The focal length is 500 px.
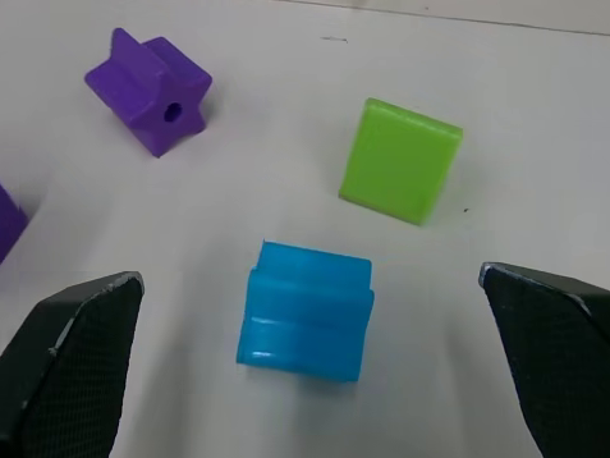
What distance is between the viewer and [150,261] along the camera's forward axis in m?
0.150

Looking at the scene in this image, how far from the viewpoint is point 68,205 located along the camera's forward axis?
0.161 meters

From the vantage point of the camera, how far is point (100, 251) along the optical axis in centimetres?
15.1

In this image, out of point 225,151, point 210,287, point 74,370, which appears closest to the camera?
point 74,370

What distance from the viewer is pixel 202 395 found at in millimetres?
126

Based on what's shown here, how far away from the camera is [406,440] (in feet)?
0.401

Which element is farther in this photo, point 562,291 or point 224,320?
point 224,320

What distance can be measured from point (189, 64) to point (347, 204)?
0.073 metres

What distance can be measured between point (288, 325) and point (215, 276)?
0.037 metres

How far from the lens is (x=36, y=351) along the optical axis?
0.203 ft

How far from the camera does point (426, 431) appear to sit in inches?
4.86

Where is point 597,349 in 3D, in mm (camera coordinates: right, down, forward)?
(40, 17, 71)

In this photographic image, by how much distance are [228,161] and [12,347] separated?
0.122m

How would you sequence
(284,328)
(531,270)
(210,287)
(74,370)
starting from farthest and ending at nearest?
(210,287) > (284,328) > (531,270) > (74,370)

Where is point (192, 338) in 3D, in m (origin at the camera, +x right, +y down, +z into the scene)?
(-0.031, 0.030, 0.135)

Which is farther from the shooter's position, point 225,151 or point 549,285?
point 225,151

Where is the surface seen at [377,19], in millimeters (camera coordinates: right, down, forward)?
(33, -96, 236)

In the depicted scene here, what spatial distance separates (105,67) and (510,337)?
5.78 inches

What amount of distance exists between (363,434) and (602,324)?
6.9 centimetres

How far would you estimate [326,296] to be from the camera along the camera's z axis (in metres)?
0.117

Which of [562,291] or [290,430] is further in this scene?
[290,430]

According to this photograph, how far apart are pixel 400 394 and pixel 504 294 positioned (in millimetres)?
45

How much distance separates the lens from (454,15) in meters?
0.243
